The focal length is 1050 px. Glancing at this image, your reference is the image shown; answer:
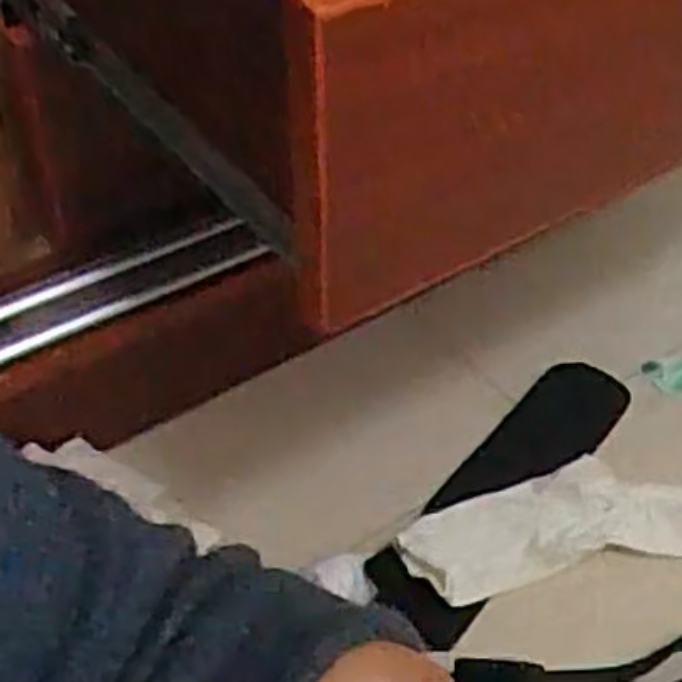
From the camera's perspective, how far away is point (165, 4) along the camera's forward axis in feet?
1.819

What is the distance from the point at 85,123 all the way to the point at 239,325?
0.189 metres

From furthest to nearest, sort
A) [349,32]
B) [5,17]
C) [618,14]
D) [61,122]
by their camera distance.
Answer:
[61,122], [5,17], [618,14], [349,32]

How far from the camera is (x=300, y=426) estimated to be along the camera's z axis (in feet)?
3.216

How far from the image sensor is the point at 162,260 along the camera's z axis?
2.791 feet

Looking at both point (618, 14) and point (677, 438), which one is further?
point (677, 438)

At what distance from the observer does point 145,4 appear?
0.571 metres

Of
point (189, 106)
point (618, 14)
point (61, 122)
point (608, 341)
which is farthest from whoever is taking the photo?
point (608, 341)

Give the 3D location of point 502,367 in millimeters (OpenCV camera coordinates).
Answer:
(144, 24, 925)

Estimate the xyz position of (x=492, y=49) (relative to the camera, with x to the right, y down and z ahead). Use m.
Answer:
(0.067, -0.127, 0.455)

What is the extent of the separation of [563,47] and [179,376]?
0.521 meters

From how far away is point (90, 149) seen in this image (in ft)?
2.673

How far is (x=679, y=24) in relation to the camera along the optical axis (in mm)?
515

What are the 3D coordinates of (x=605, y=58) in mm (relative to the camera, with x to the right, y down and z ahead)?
(129, -138, 499)

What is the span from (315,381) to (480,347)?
0.513ft

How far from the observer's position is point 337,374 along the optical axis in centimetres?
97.2

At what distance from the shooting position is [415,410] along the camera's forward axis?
0.954 meters

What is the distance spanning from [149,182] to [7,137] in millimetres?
101

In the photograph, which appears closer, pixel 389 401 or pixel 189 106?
pixel 189 106

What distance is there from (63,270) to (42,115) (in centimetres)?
12.8

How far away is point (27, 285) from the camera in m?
0.847

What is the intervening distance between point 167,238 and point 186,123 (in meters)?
0.264

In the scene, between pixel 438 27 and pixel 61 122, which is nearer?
pixel 438 27
